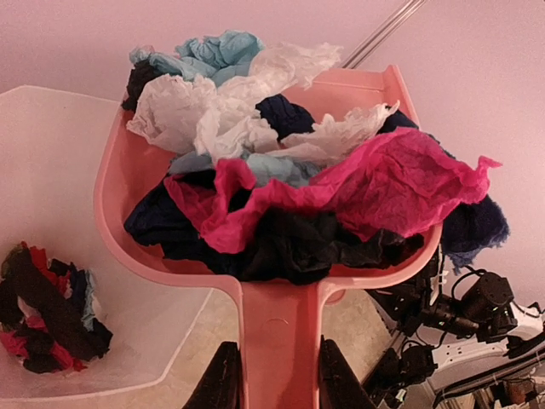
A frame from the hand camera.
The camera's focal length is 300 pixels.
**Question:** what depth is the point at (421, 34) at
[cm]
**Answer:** Roughly 67.7 centimeters.

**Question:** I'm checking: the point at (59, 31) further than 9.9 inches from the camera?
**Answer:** Yes.

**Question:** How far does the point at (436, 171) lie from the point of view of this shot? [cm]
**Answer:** Roughly 8.9 centimeters.

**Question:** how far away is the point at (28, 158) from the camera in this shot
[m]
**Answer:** Roughly 0.201 meters.

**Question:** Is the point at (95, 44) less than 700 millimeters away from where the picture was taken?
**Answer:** Yes.

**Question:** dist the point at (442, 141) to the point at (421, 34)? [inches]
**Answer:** Roughly 12.3 inches.

